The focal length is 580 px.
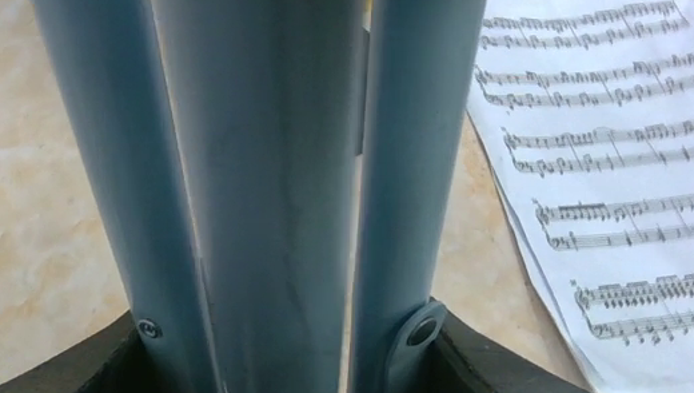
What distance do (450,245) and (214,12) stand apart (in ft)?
0.871

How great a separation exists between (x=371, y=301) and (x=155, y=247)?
0.112ft

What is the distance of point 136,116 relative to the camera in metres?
0.070

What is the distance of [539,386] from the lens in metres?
0.083

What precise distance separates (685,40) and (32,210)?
0.447 meters

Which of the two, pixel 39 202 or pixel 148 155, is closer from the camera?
pixel 148 155

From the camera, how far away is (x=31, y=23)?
0.314m

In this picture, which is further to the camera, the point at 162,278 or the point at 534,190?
the point at 534,190

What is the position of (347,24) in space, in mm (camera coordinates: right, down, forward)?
(0, -19, 65)

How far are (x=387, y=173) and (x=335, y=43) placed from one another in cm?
2.0

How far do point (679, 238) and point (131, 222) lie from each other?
1.187 ft

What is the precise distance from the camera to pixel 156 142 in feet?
0.236

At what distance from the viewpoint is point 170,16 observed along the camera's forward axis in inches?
2.46

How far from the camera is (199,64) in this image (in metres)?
0.064

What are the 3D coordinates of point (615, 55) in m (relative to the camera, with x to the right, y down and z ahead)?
(0.190, -0.100, 0.434)

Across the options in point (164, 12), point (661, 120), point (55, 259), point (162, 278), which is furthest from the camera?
point (661, 120)

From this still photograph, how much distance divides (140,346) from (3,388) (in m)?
0.025

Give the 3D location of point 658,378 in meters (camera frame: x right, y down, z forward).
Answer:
(0.155, 0.092, 0.300)

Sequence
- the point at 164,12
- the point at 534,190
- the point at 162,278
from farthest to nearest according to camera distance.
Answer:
the point at 534,190, the point at 162,278, the point at 164,12

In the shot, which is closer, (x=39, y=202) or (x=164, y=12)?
(x=164, y=12)

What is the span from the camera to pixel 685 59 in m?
0.433

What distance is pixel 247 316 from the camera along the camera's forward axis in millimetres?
84

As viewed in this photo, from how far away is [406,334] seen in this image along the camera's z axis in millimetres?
96
